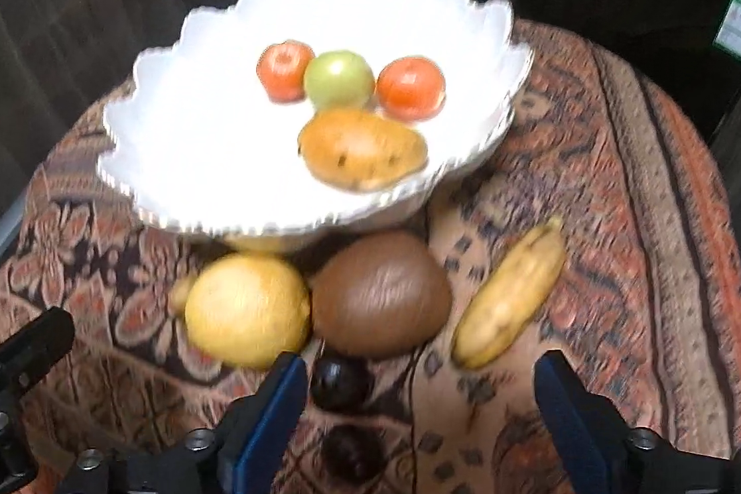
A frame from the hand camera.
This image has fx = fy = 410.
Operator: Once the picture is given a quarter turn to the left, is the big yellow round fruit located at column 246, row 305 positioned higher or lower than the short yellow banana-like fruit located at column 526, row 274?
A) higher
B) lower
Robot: B
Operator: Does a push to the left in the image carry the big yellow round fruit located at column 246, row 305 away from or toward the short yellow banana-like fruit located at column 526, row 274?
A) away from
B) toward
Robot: A
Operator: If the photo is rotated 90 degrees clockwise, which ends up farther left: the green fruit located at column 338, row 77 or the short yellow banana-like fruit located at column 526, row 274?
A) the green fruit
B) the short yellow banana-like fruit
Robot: B
